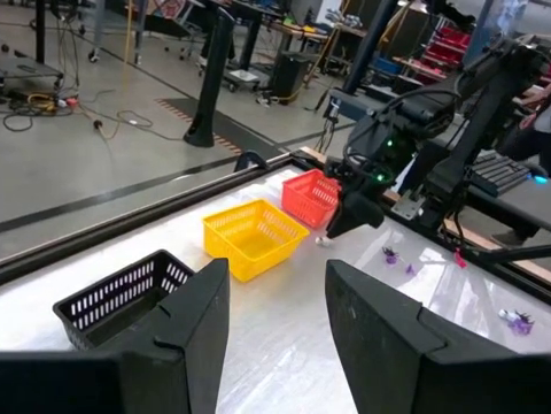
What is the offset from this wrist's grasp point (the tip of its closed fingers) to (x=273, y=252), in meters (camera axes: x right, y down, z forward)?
(-0.005, 0.046, 0.434)

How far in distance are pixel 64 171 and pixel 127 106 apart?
1.290 m

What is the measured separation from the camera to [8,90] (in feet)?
8.673

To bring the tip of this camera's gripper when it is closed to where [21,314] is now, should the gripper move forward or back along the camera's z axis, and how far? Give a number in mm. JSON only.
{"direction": "forward", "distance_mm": 275}

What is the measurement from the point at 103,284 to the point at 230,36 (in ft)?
8.505

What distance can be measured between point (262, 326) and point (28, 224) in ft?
5.365

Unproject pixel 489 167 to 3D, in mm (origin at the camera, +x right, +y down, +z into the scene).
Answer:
(690, -128, 1260)

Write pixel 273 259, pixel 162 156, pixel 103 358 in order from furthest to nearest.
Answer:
pixel 162 156 > pixel 273 259 > pixel 103 358

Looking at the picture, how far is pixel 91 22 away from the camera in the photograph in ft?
13.984

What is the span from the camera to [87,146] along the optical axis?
2.429 m

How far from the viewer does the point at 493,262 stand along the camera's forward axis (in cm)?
83.0

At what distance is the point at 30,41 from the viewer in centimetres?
351.0

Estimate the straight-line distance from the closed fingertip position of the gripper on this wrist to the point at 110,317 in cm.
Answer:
37.6

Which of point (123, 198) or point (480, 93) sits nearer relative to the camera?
point (480, 93)

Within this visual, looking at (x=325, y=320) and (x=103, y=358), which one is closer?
(x=103, y=358)

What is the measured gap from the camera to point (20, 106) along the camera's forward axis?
258.3 centimetres

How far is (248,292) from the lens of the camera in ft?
1.752

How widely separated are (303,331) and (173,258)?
0.200 meters

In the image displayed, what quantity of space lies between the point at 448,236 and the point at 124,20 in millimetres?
4758

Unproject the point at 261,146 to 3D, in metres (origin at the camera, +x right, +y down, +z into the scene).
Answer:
(-0.136, -0.544, 3.375)

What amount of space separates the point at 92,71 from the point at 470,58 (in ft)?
11.856

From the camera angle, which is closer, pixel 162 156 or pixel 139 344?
pixel 139 344

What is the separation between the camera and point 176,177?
8.021 ft

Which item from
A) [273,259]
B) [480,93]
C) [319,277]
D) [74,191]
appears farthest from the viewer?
[74,191]

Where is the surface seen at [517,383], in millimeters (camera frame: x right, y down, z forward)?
(27, 20, 43)

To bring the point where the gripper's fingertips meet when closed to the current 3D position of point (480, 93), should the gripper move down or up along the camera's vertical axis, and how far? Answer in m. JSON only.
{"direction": "up", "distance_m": 0.220}

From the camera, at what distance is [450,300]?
0.685 metres
